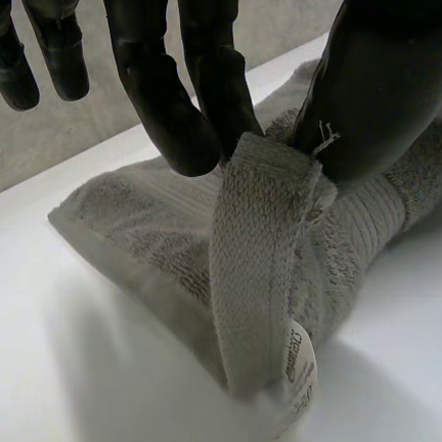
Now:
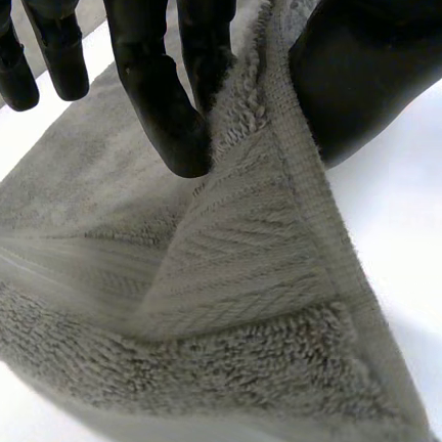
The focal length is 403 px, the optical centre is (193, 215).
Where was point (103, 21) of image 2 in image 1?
hidden
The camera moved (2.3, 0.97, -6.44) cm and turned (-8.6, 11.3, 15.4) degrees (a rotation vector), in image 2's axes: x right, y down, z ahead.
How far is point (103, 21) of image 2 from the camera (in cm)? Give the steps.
Same point in image 1: hidden, so can't triangulate
Depth ~ 75.6 cm
